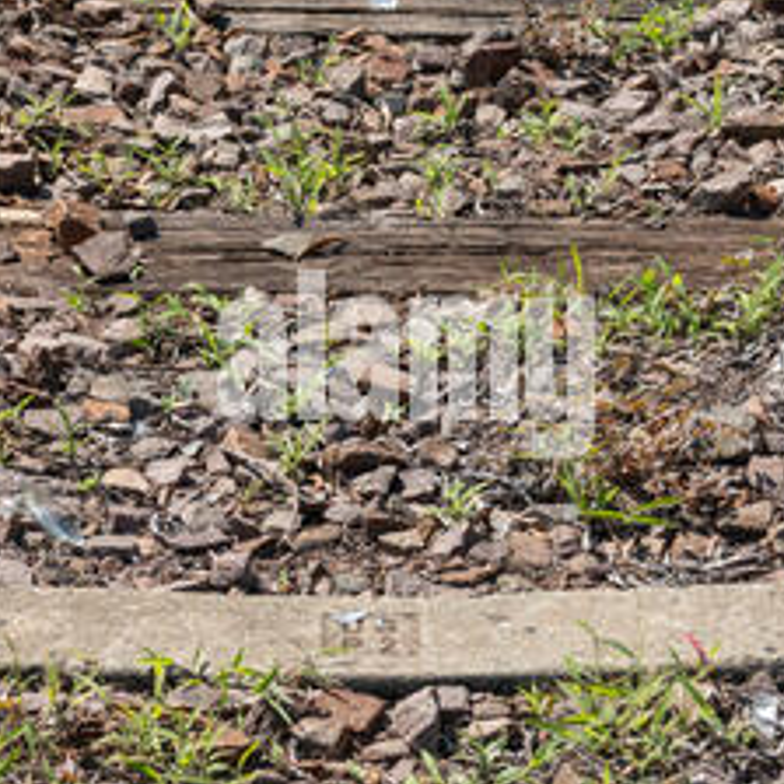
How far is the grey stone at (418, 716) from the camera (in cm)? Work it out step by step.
Opposite edges: (418, 690), (417, 750)
Physical size ≈ 7.8 cm
Size in the image = sqrt((418 - 417)^2 + (750 - 690)^2) = 60 px
Focal length ≈ 2330 px
Distance = focal length * physical size / size in the image = 2330 * 7.8 / 60 = 302.9 cm
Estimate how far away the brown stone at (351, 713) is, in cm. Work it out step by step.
Opposite edges: (317, 701), (384, 716)
Physical size ≈ 9.0 cm
Size in the image = sqrt((384 - 317)^2 + (716 - 701)^2) = 69 px
Distance = focal length * physical size / size in the image = 2330 * 9.0 / 69 = 303.9 cm
